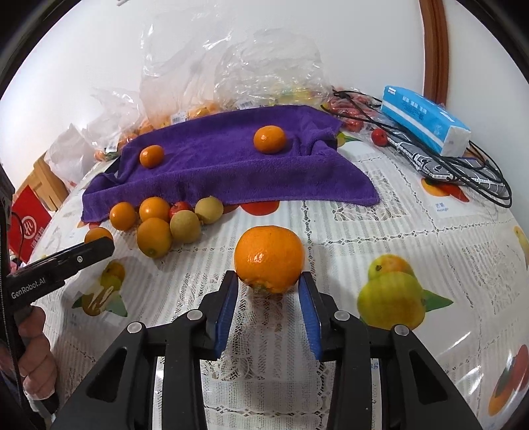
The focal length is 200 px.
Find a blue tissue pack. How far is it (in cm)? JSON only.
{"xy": [427, 120], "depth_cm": 20.1}
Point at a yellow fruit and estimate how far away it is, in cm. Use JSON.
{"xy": [390, 300], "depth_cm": 11.1}
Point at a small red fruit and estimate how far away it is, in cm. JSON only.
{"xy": [379, 136], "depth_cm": 24.7}
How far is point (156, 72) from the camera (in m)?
0.199
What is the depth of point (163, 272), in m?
0.150
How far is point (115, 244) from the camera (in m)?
0.180
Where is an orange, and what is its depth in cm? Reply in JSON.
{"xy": [268, 257], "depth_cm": 10.2}
